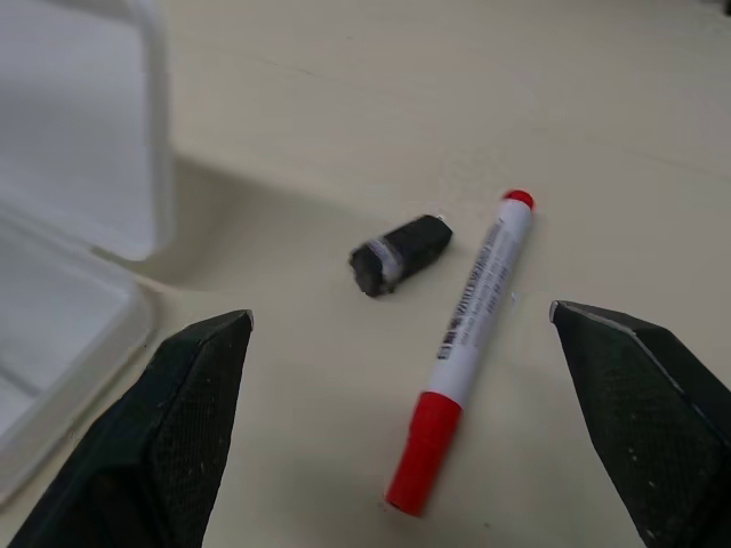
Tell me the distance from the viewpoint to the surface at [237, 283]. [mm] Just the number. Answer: 172
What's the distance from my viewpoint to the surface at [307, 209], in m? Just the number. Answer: 0.196
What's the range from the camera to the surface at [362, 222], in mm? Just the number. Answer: 193
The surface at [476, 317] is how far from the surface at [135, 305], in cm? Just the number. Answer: 12.2
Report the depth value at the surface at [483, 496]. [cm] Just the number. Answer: 12.9
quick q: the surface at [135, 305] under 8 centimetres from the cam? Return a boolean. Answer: False
